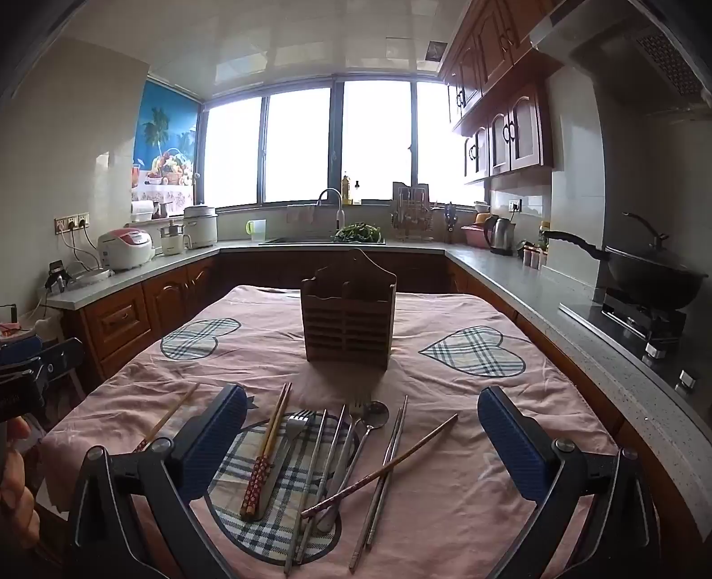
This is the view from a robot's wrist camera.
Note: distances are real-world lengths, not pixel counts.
Point (172, 315) lies at a distance from point (389, 142) of about 6.8 feet.
Point (501, 252) lies at a distance from point (408, 459) of about 5.1 feet.
Point (423, 256) lies at a distance from point (434, 349) of about 3.7 feet.
The distance between the lens and point (423, 256) is 5.1 feet.
The depth at point (312, 499) is 0.7 feet.
The depth of point (408, 459) is 0.8 feet.
Judging by eye, point (389, 142) is 6.9 feet from the camera.
